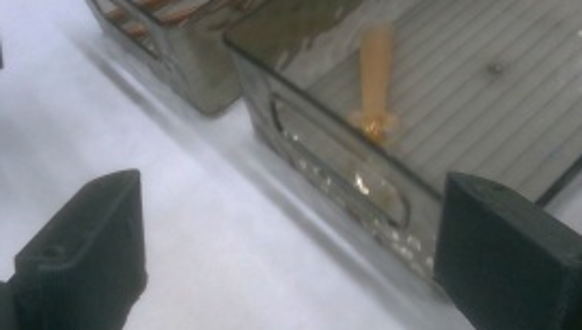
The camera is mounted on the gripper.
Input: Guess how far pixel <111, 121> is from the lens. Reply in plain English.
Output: 30.7 centimeters.
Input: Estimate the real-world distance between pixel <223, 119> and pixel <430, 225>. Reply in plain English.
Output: Around 15.8 centimeters.
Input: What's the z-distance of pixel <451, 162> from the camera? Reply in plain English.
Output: It's 25.8 centimeters away.
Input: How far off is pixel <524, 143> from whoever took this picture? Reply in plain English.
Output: Approximately 26.0 centimeters.
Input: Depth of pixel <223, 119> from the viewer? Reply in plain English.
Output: Its depth is about 29.5 centimeters.
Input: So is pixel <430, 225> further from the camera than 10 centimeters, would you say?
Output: Yes.
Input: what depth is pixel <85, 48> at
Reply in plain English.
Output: It's roughly 35.3 centimeters from the lens.
